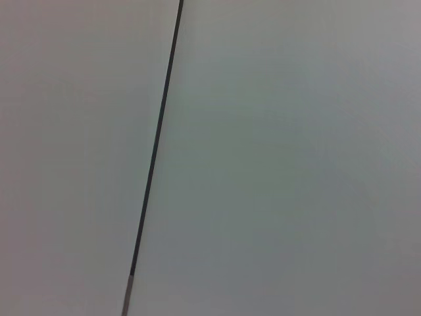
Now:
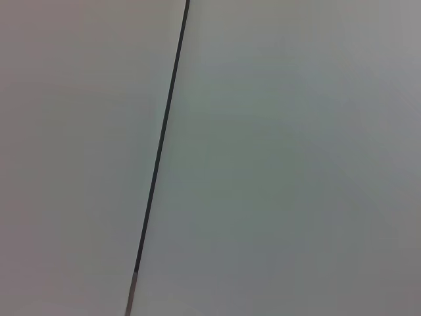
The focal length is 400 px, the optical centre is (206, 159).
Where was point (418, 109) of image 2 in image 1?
out of view
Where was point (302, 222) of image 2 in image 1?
[308, 220]
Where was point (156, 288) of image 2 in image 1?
[154, 292]
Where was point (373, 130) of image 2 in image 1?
[381, 121]
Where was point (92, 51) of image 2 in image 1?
[82, 40]
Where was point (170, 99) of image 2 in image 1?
[166, 91]
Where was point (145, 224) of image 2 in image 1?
[142, 224]
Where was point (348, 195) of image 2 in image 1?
[357, 190]
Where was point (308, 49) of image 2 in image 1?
[312, 36]
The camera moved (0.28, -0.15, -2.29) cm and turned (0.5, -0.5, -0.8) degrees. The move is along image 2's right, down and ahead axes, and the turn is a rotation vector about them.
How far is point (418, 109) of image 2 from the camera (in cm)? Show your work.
In image 1: out of view, so can't triangulate
Depth ≈ 40.9 cm
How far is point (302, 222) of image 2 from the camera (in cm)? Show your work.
In image 1: (308, 220)
Lens distortion: small
Without the rotation = (308, 220) rotated by (-0.5, 0.5, 0.8) degrees = (311, 225)
Shift in x = 311 - 302 = 9 px, too small to triangulate
Depth ≈ 38.5 cm
